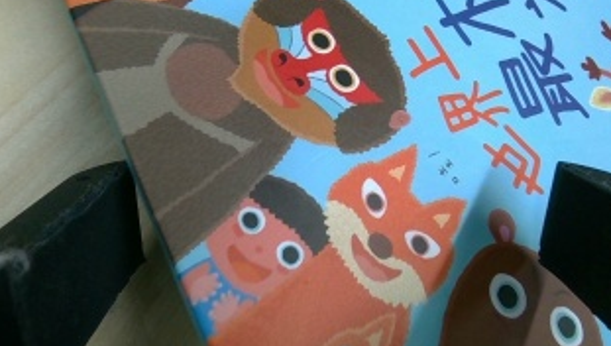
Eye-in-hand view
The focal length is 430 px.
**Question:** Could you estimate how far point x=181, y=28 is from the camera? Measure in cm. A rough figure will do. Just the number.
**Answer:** 9

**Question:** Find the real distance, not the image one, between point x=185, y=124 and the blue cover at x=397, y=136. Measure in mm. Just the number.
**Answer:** 45

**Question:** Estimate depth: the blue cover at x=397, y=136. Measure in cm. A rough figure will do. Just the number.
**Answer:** 9

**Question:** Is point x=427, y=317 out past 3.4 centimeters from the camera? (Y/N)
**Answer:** Y.

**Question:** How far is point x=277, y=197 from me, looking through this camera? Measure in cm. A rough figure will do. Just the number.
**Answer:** 8

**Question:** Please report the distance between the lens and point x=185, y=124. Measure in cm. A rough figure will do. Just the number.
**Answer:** 8

